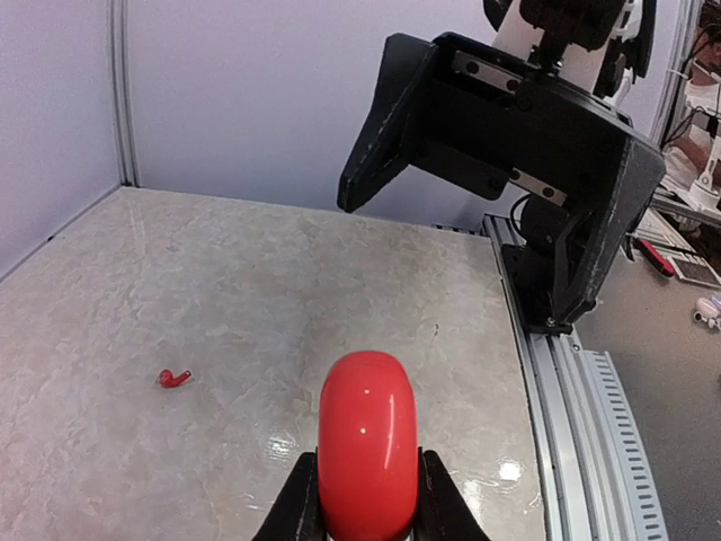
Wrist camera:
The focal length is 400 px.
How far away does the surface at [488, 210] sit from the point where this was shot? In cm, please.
71 cm.
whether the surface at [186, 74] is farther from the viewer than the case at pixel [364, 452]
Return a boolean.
True
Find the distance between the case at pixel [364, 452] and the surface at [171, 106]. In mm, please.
785 mm.
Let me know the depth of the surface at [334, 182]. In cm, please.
72 cm.
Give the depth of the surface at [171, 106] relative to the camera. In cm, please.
67 cm.
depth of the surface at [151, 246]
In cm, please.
53 cm.
